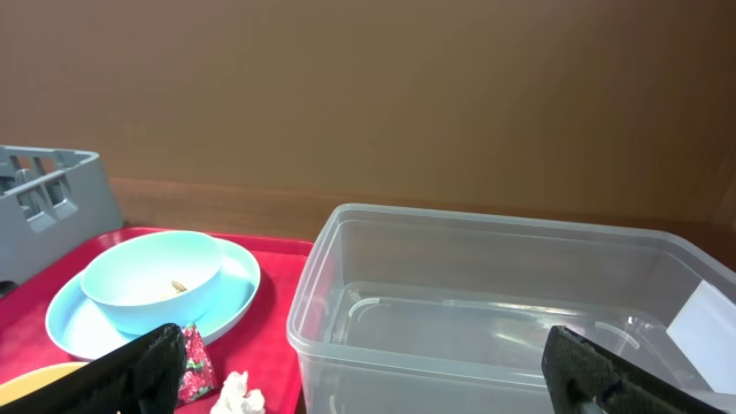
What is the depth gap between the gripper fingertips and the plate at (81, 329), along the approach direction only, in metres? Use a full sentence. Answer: In the pointing direction, the distance still to close between the jaws and the plate at (81, 329) is 0.179 m.
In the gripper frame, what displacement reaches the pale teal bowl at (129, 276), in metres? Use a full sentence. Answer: The gripper should go 0.247 m to the left, 0.156 m down and 0.247 m forward.
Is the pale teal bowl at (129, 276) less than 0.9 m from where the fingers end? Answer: Yep
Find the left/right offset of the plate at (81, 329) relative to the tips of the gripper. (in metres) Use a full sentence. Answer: The lateral move that lines the hand up with the plate at (81, 329) is 0.253 m to the left.
